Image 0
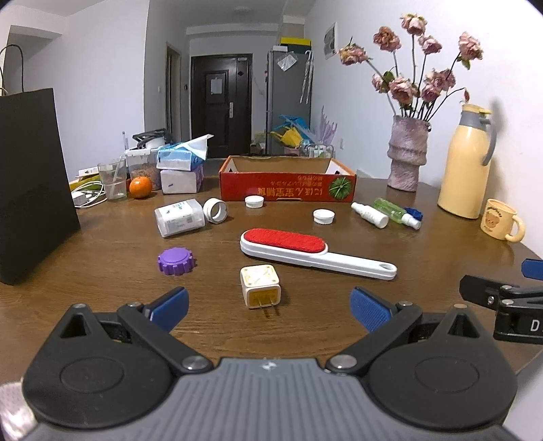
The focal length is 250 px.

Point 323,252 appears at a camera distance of 35.7 centimeters.
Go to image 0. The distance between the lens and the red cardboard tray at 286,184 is 59.0 centimeters.
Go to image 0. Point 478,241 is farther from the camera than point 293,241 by 6.4 centimeters.
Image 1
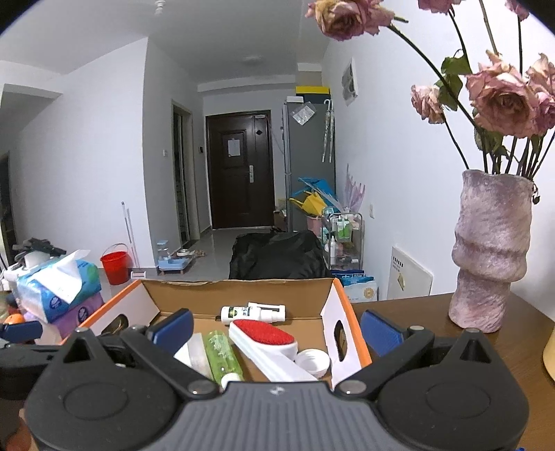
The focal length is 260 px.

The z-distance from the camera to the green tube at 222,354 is 27.7 centimeters.
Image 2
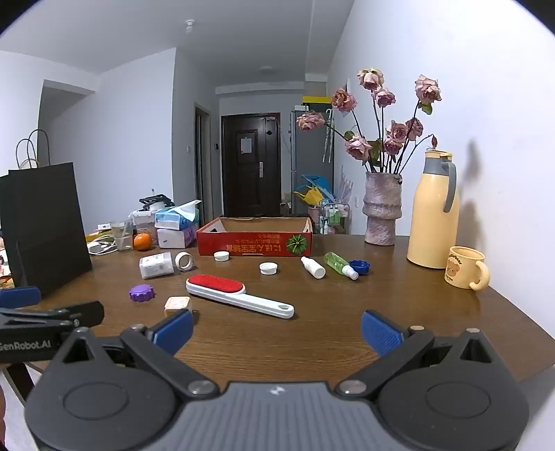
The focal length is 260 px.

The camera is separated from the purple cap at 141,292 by 46.9 centimeters.
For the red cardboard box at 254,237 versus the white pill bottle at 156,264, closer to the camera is the white pill bottle.
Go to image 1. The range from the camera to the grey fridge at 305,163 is 273.6 centimeters.
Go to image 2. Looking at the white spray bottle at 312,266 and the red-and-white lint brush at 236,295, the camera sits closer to the red-and-white lint brush.
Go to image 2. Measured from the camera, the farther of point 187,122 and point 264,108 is point 264,108.
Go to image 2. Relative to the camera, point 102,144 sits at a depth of 269.6 centimeters.
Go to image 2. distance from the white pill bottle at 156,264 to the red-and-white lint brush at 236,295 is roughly 24.9 centimeters
